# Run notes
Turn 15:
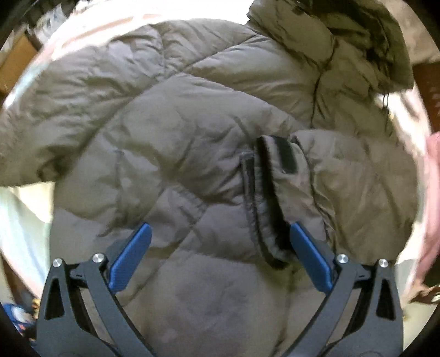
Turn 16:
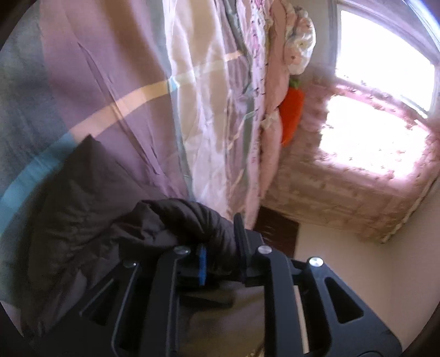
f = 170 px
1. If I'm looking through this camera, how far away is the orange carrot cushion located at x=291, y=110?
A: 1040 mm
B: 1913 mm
A
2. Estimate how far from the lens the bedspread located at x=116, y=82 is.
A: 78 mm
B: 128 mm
A
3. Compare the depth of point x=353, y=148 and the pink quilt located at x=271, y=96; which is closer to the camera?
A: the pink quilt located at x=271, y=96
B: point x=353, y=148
A
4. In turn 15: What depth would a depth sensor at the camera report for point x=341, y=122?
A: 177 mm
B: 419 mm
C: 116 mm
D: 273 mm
A
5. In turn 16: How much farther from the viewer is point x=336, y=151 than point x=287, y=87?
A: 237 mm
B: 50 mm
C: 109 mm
A
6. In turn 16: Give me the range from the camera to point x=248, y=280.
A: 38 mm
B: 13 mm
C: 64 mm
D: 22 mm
C
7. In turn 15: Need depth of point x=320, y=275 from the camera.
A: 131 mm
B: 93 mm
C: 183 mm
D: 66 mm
D
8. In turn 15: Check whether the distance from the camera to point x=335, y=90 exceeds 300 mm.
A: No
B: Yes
A
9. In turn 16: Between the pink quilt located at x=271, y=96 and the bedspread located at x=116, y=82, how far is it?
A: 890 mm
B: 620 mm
A
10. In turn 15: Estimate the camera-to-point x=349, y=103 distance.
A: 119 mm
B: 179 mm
B
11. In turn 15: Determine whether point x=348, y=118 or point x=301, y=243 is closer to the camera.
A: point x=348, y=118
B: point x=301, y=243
B
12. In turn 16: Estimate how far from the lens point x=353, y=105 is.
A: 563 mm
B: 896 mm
B
